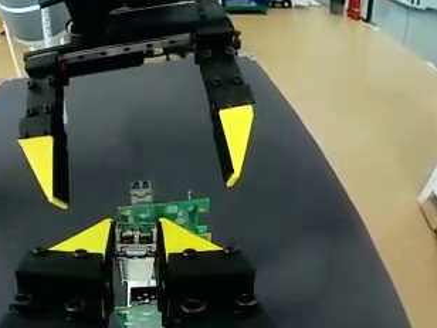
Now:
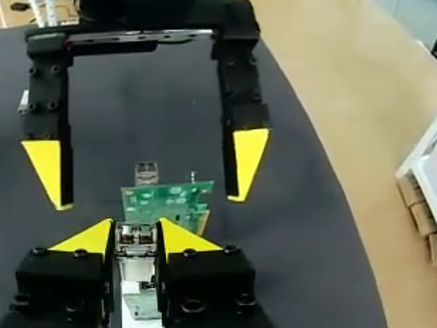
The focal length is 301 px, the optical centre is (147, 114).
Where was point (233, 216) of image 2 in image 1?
[242, 245]
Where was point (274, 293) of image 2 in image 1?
[288, 320]
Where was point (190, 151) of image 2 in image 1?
[197, 185]
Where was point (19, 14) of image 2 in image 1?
hidden
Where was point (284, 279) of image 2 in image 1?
[299, 304]
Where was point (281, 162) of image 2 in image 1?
[291, 189]
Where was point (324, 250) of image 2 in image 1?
[340, 272]
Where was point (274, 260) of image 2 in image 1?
[287, 286]
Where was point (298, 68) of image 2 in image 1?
[312, 107]
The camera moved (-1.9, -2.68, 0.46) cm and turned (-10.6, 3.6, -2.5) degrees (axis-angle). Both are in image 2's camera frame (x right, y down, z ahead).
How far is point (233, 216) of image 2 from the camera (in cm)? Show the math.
In image 1: (242, 245)
Lens distortion: too large to triangulate
Depth ≈ 33.5 cm
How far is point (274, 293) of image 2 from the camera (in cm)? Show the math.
In image 1: (288, 320)
Lens distortion: too large to triangulate
Depth ≈ 26.0 cm
